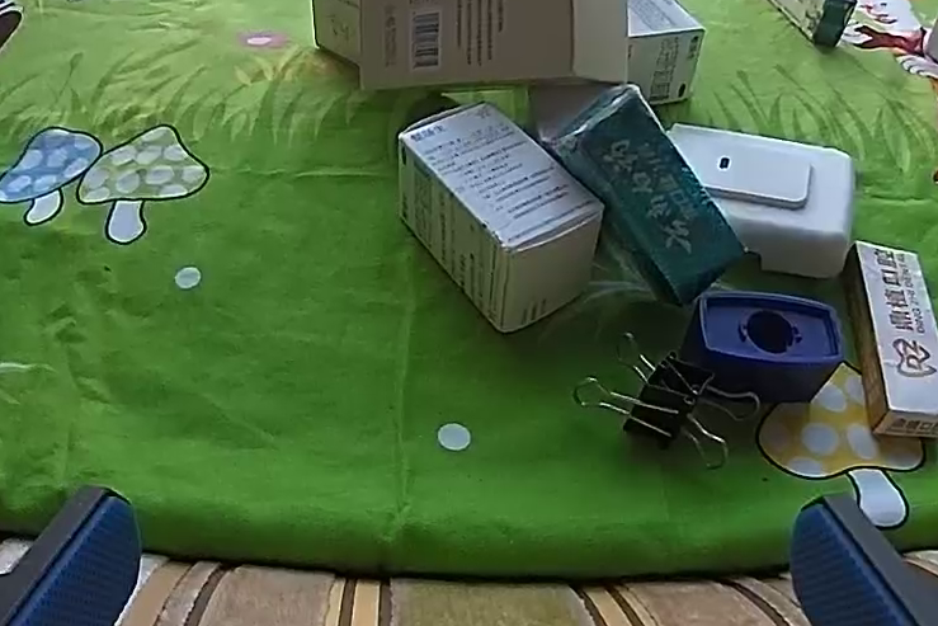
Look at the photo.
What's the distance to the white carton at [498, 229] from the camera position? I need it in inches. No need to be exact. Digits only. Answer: 9
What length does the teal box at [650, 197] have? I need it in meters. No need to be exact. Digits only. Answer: 0.07
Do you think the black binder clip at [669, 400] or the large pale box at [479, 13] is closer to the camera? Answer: black binder clip
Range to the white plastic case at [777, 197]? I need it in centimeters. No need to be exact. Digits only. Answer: 28
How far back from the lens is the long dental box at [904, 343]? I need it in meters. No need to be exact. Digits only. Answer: 0.25
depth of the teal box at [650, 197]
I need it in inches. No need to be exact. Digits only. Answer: 10
